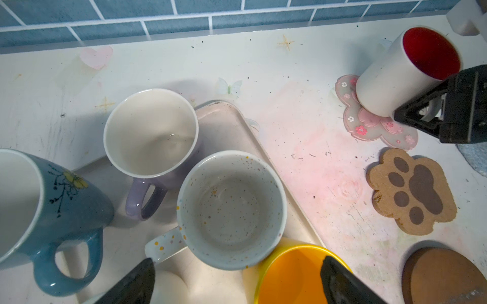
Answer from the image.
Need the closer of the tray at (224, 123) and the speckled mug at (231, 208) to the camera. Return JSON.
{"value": "speckled mug"}
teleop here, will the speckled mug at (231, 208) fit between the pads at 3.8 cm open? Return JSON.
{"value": false}
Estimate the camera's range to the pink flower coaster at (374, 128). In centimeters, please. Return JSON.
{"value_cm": 27.9}
